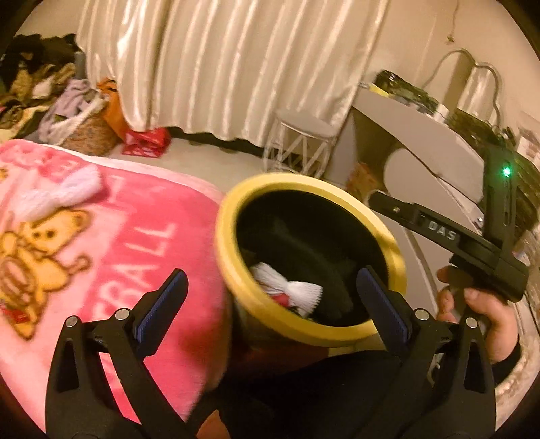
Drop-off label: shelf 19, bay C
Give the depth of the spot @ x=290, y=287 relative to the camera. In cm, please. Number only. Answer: 40.8
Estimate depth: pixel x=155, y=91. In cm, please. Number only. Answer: 102.2
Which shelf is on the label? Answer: Shelf 19
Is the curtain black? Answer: No, it's whitish.
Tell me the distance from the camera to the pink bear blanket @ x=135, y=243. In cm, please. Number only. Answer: 19.6
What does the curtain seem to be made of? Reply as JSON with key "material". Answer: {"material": "fabric"}
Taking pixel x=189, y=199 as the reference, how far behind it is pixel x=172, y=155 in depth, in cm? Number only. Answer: 96.0
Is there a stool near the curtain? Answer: Yes, a stool stands in front of the curtain.
